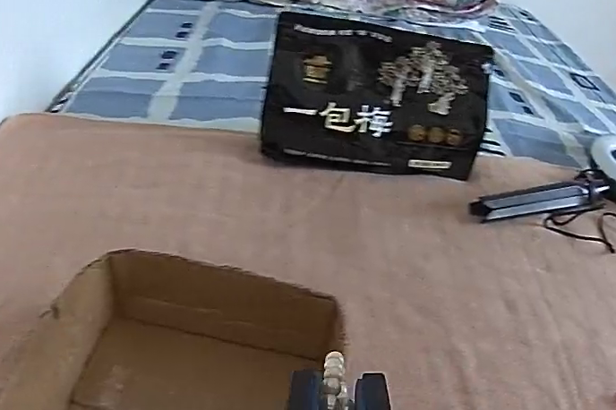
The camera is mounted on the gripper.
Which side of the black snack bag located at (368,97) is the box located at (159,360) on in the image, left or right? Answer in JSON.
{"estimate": "left"}

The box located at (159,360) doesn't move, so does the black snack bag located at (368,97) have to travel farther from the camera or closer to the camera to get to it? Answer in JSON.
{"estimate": "closer"}

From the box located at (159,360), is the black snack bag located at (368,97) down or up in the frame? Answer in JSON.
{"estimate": "up"}

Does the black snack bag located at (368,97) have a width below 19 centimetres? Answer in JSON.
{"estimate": true}

